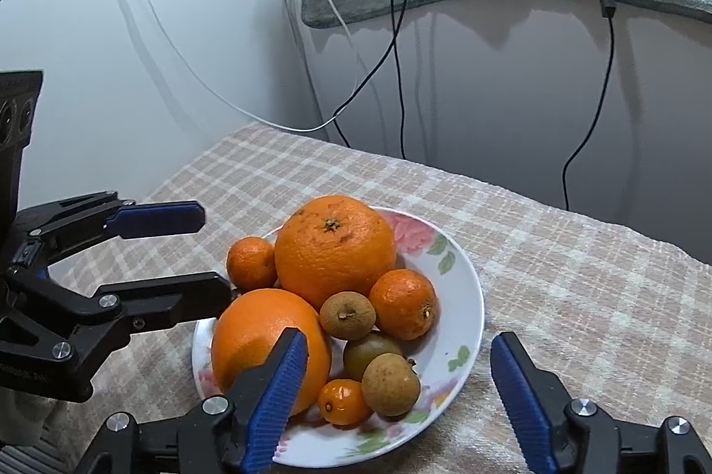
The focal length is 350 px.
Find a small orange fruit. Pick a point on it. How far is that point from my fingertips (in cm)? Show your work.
Where the fingertips would meet: at (399, 343), depth ≈ 12.9 cm
Small orange fruit: at (404, 301), depth ≈ 18.0 cm
Ahead = object depth - fingertip depth = 18.0 - 12.9 = 5.1 cm
Right of the fingertips ≈ 0.3 cm
Down from the fingertips ≈ -0.8 cm
Total distance = sqrt(ahead^2 + right^2 + down^2) = sqrt(5.1^2 + 0.3^2 + (-0.8)^2) = 5.2 cm
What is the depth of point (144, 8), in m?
0.30
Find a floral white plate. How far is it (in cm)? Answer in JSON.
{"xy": [446, 353], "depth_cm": 17.6}
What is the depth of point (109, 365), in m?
0.22
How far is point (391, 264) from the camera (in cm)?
20.8
